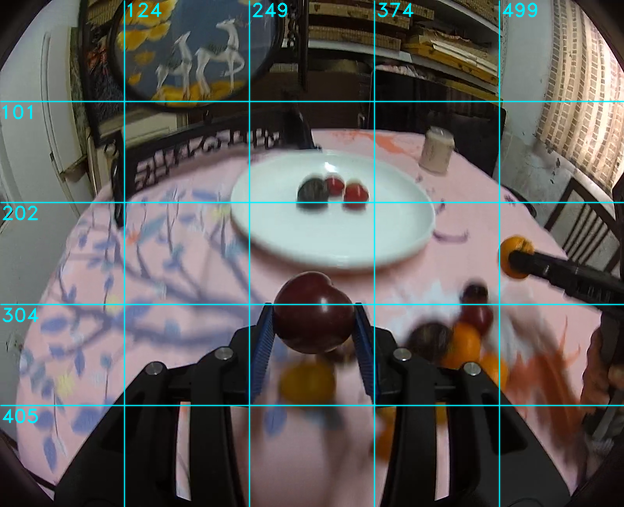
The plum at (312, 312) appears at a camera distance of 10 centimeters.
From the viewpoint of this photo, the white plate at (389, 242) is 27 centimeters away.
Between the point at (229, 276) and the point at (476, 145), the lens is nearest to the point at (229, 276).
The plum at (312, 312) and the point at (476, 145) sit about 197 centimeters from each other.
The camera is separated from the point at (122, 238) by 26 centimeters.
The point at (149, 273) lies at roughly 22 centimeters from the camera.
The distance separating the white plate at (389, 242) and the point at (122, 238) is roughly 36 centimeters.
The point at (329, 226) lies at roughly 28 centimeters from the camera.
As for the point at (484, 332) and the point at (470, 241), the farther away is the point at (470, 241).
